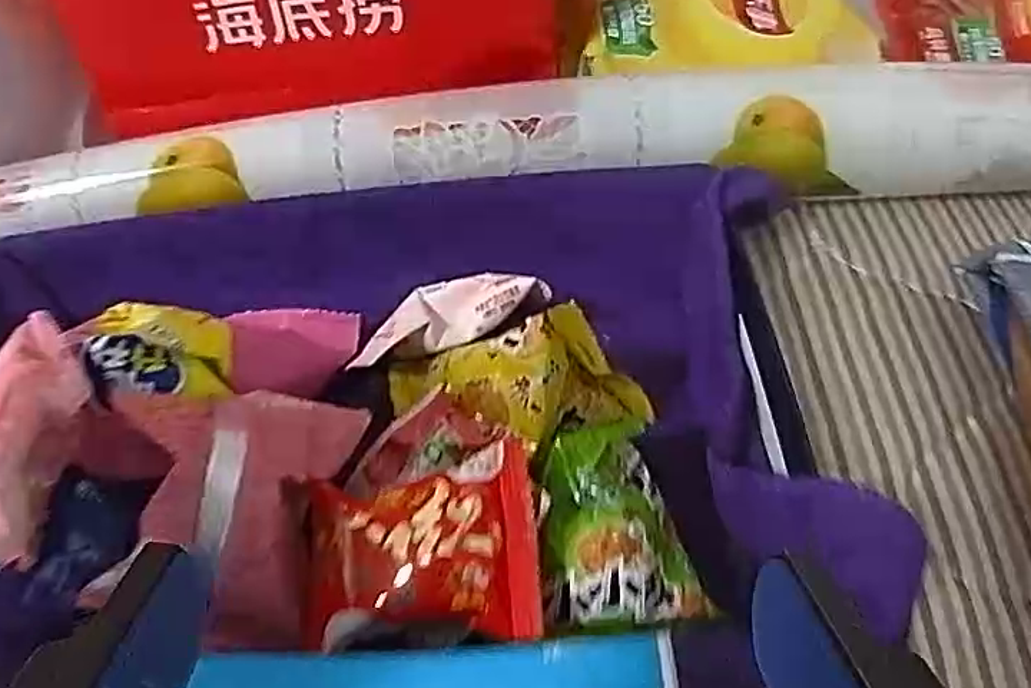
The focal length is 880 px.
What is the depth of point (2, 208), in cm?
36.2
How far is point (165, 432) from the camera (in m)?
0.244
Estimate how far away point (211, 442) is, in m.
0.237
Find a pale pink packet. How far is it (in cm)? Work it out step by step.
Location: (458, 311)
Opposite edges: (373, 334), (547, 288)
Apparent span = sqrt((547 - 373)^2 + (334 - 288)^2) = 180 px
Actual span: about 6.2 cm
Distance from the camera = focal length * actual span / apparent span = 880 * 6.2 / 180 = 30.3 cm
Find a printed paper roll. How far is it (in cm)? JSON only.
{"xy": [895, 129], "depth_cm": 34.4}
